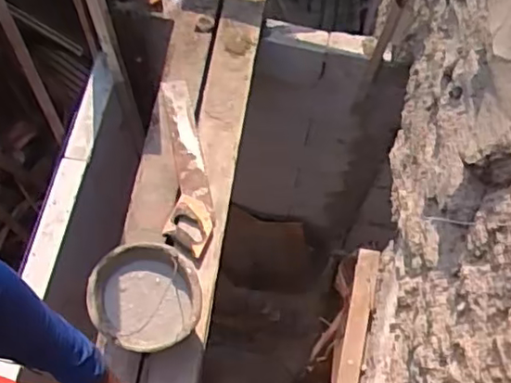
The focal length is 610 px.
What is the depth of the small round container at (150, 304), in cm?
137.0
